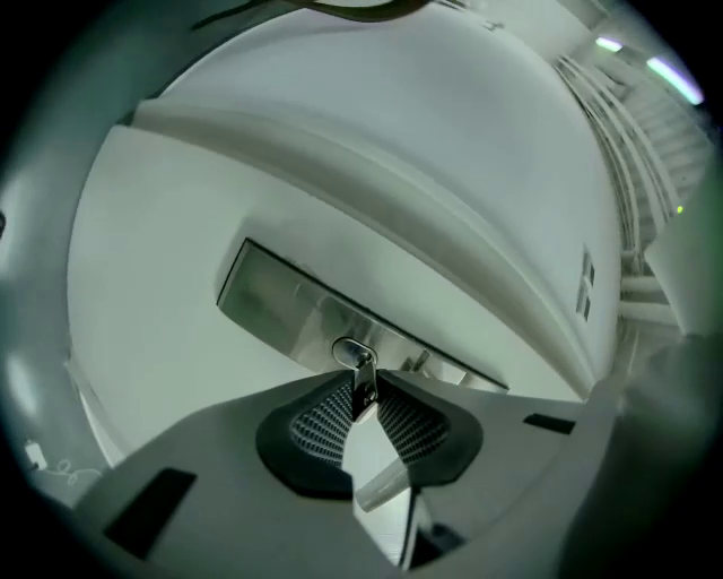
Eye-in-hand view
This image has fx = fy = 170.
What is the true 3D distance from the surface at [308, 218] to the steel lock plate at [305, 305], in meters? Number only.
0.071
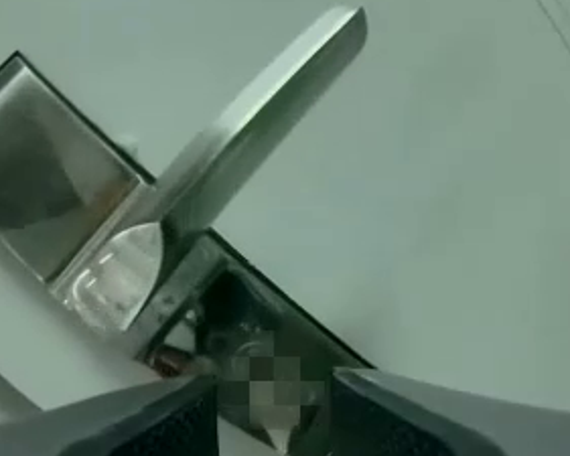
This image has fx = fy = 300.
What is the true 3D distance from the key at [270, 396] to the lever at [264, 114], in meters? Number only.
0.130
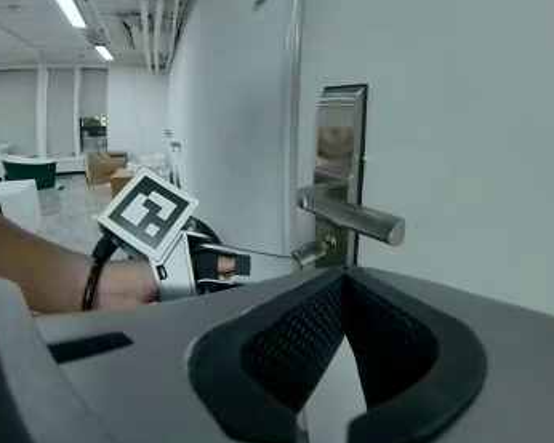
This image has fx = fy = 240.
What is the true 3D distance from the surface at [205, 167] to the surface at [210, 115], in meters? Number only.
0.323
